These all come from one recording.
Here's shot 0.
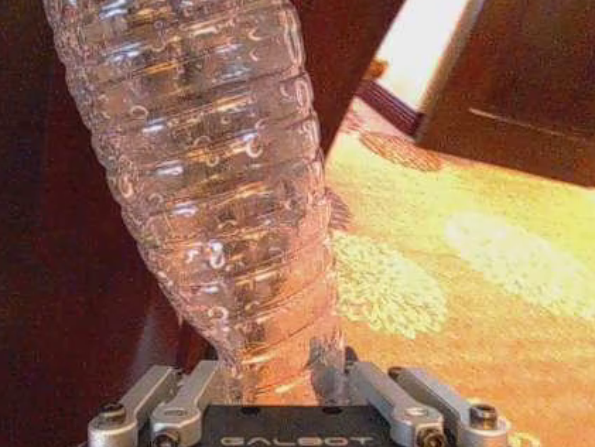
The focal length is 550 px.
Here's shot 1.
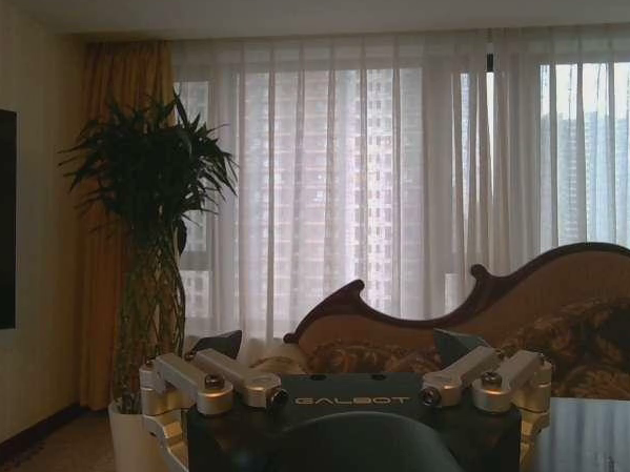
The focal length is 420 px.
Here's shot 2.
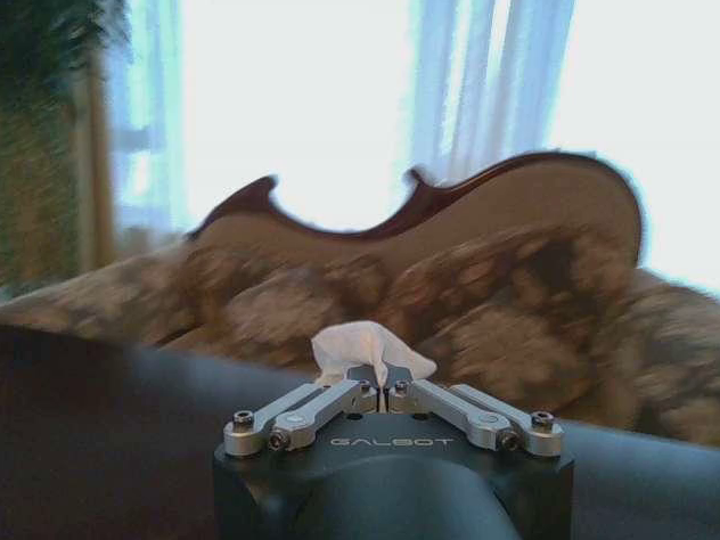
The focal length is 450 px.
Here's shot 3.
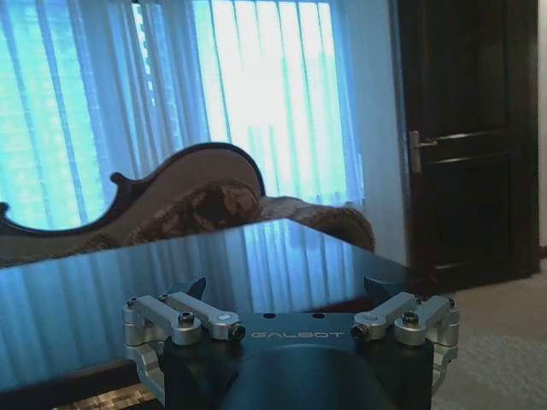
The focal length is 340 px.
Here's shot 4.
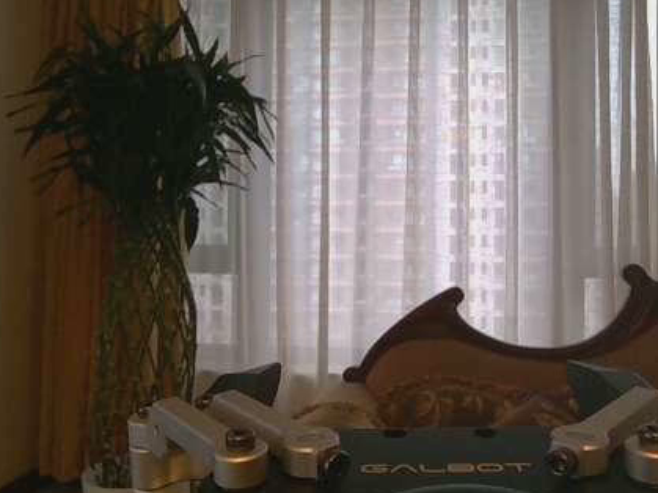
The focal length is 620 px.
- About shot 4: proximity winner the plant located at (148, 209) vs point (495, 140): plant located at (148, 209)
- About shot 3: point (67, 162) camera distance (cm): 182
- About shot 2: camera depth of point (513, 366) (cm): 116
